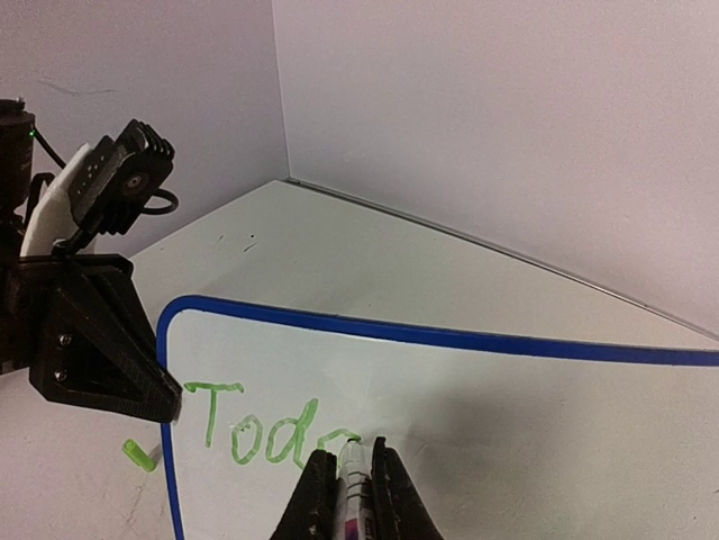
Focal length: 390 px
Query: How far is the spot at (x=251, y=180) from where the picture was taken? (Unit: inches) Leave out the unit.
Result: 29.2
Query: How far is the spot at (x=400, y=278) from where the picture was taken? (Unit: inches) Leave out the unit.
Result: 18.9
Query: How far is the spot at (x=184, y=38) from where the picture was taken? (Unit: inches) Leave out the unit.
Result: 20.1
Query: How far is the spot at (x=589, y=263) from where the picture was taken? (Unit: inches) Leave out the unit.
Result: 18.8
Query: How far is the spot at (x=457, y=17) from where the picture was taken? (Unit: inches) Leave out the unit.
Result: 17.0
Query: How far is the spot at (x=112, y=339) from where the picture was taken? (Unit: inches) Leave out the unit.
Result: 5.7
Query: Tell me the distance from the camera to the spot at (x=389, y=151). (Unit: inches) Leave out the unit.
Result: 24.3
